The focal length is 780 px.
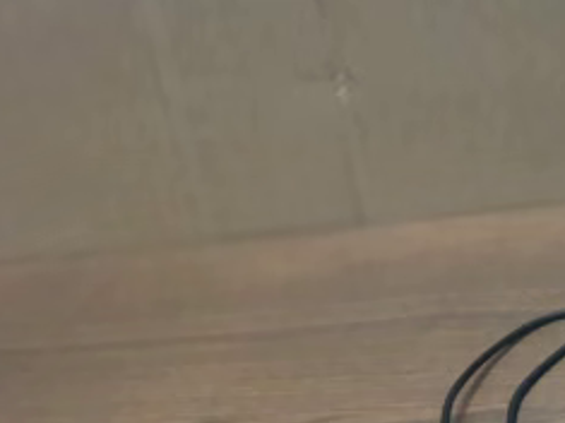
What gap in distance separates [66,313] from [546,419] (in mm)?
401

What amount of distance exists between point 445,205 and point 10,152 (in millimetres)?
390

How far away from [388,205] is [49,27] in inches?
12.33

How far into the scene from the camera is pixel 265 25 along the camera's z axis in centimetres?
62.5

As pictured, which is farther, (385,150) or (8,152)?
(8,152)

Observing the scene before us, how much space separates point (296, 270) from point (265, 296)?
42 mm

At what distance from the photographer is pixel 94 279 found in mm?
689

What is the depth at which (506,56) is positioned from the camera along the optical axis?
57.6 centimetres

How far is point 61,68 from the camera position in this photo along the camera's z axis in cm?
69.2

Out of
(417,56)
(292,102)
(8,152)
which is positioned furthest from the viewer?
(8,152)

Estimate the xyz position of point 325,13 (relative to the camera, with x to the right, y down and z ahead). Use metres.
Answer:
(0.035, -0.151, 0.607)

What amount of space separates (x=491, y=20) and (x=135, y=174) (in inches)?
13.08

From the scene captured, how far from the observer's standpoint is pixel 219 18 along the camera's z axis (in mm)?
634

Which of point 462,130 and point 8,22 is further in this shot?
point 8,22

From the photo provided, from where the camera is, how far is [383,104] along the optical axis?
2.032 feet

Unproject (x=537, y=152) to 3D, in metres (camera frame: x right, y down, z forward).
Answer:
(0.200, -0.047, 0.594)

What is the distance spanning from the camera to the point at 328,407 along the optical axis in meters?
0.433

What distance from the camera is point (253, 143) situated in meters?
0.666

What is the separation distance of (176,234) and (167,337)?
178mm

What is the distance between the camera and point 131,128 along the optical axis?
694mm

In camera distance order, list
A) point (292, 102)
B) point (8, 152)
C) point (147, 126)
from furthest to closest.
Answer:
1. point (8, 152)
2. point (147, 126)
3. point (292, 102)

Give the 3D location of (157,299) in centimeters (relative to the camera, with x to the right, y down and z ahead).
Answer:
(-9.4, 6.8, 62.1)

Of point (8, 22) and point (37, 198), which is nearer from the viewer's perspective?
point (8, 22)
